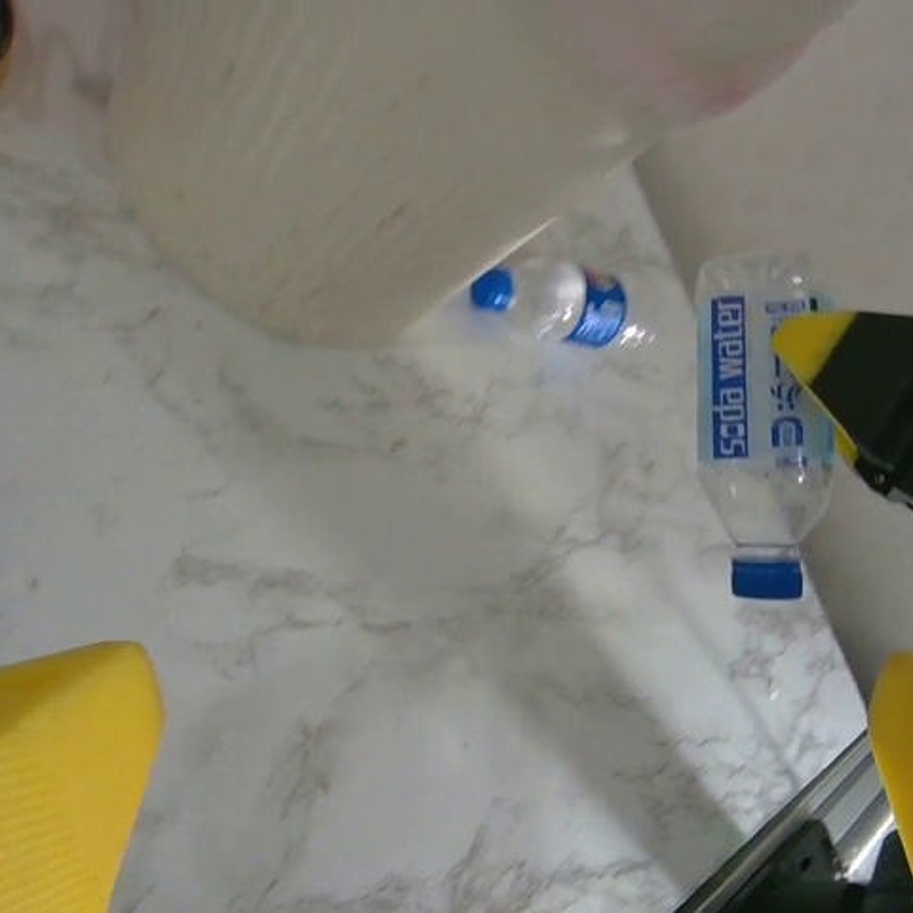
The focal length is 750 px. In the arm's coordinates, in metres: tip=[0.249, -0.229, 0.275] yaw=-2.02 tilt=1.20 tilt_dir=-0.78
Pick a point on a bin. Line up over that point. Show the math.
Bin: pixel (360, 172)
Where the gripper would land: (50, 821)
Gap right in the image ≈ 0.013 m
Gap up in the image ≈ 0.233 m
Image right, in the arm's axes = (cos(yaw), sin(yaw)) = (cos(-2.02), sin(-2.02)) = (-0.434, -0.901)
Image up, in the arm's axes = (-sin(yaw), cos(yaw)) = (0.901, -0.434)
Move = gap right · image right + gap up · image up = 0.013 · (-0.434, -0.901) + 0.233 · (0.901, -0.434) = (0.204, -0.113) m
Target = tip + move = (0.249, -0.229) + (0.204, -0.113) = (0.453, -0.342) m
Distance to move = √(0.204² + (-0.113)²) = 0.233 m
Lined up before moving (within 0.02 m)? 0.233 ≥ 0.02, so no
